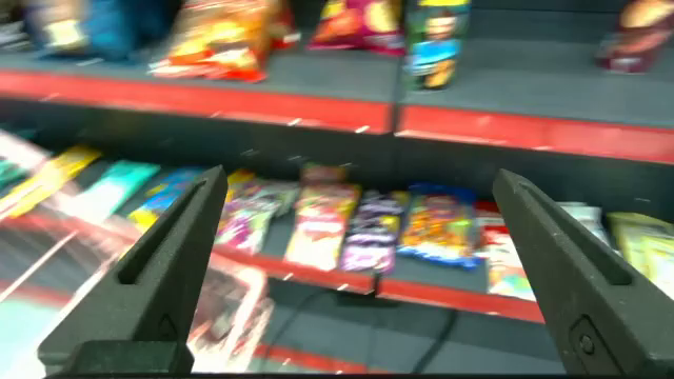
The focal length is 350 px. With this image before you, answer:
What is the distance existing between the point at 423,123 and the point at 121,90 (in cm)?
48.6

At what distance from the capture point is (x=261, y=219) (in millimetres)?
815

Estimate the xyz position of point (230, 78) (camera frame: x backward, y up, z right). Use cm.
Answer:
(-51.2, 17.5, -16.8)

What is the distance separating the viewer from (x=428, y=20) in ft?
1.393

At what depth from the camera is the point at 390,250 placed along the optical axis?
0.760m

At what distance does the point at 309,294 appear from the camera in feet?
3.731

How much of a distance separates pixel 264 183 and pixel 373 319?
55.0 centimetres

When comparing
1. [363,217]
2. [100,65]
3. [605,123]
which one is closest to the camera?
[605,123]

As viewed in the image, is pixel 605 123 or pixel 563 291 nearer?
pixel 563 291

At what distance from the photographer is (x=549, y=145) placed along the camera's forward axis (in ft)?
1.424

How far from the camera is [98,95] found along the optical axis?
56.9 cm

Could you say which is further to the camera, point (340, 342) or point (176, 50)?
point (340, 342)

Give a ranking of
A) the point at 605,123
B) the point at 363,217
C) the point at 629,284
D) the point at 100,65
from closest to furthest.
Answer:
the point at 629,284 → the point at 605,123 → the point at 100,65 → the point at 363,217

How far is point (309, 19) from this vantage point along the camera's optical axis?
66.2 centimetres

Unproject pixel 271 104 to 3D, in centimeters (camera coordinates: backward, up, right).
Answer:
(-49.1, 12.9, -10.1)

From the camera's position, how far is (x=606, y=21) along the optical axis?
0.589 metres

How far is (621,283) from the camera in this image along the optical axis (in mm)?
73

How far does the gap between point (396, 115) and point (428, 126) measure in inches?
1.76

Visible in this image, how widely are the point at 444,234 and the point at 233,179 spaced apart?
1.868ft

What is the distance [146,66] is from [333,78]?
33.6cm

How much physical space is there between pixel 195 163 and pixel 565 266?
40.78 inches

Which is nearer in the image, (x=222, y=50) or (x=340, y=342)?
(x=222, y=50)

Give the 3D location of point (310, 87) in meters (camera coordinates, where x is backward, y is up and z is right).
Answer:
(-0.479, 0.150, -0.044)
